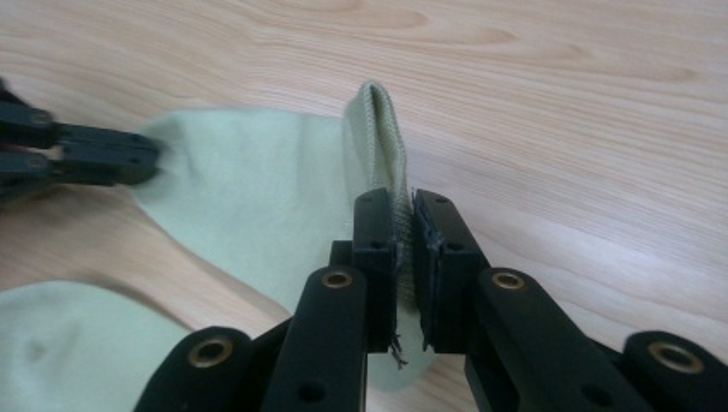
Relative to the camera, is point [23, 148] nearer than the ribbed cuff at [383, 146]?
no

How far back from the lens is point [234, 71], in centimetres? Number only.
22.2

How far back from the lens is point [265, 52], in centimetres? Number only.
22.3

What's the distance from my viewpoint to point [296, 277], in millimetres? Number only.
166

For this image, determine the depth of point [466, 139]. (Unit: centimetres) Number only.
18.1

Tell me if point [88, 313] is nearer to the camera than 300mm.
yes

